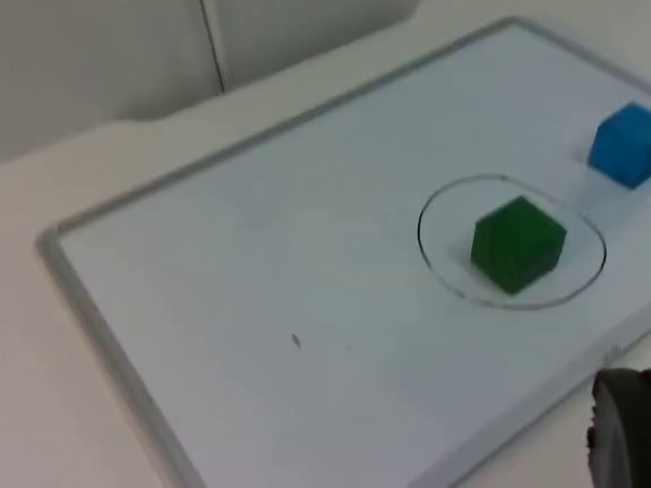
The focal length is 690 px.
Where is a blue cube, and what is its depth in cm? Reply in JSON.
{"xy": [635, 139], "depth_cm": 57.8}
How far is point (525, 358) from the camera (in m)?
0.49
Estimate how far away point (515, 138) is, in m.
0.67
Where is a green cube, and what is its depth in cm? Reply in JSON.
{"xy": [519, 239], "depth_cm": 50.4}
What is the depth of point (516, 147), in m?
0.66
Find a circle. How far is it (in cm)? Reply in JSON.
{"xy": [459, 204], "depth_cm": 60.4}
